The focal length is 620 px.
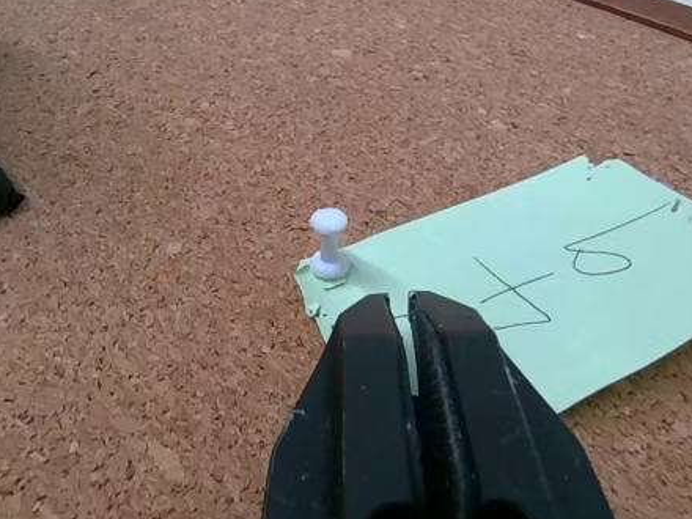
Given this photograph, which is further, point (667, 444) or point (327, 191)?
point (327, 191)

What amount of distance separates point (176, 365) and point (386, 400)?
2.01 inches

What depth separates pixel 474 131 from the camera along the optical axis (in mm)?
155

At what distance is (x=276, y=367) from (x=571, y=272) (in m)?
0.058

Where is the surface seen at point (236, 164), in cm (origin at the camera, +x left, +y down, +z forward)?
(2.6, -2.2, 14.6)

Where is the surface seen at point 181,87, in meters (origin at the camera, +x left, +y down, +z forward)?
(0.045, -0.047, 0.169)

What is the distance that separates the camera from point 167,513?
9.0 cm

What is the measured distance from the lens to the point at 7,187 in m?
0.133

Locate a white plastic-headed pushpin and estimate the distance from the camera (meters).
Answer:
(329, 241), 0.114 meters

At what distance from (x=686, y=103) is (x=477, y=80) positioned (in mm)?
55

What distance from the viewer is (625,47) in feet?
0.608

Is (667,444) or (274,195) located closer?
(667,444)

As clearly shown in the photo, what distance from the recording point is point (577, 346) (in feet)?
0.350

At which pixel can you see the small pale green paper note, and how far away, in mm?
(560, 274), 119 mm

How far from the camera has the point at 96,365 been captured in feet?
0.351

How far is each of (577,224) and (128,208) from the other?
0.095m

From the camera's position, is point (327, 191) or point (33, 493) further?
point (327, 191)

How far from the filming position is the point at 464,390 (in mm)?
70

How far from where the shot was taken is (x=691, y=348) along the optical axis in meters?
0.109
